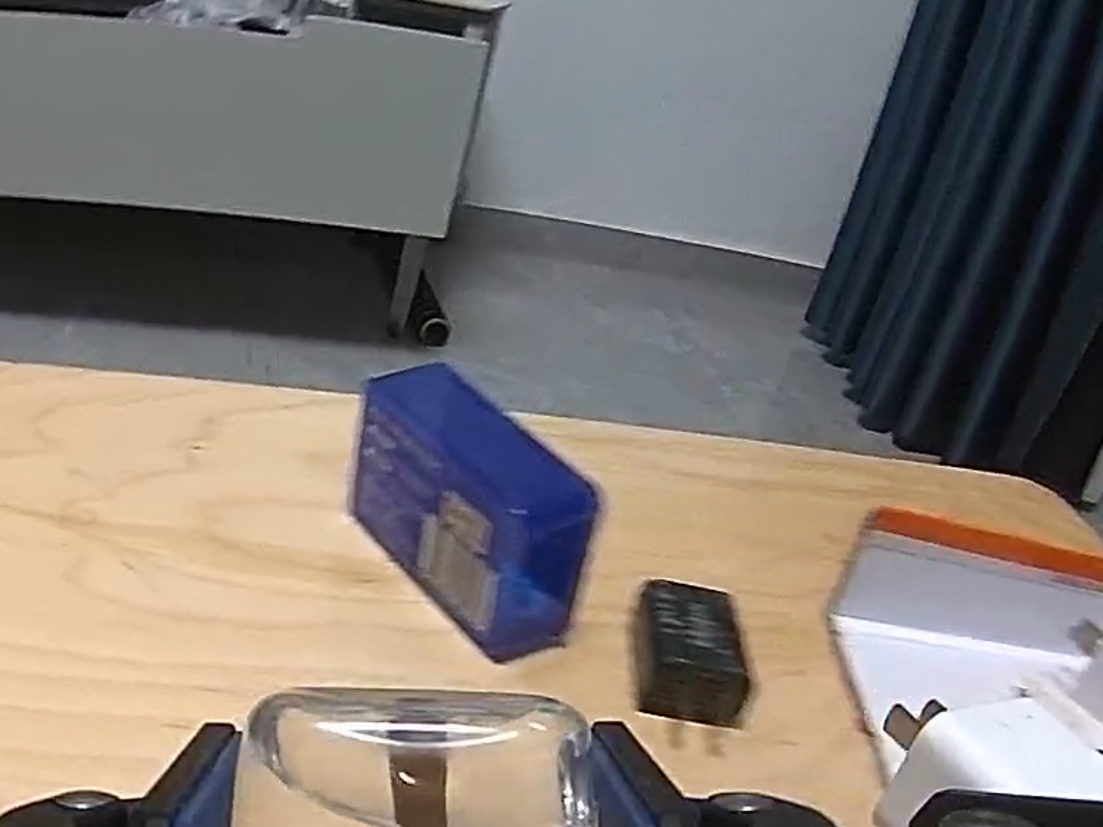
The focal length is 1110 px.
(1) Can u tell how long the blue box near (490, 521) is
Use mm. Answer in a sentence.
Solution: The object referred to as the blue box near (490, 521) is roughly 96mm long.
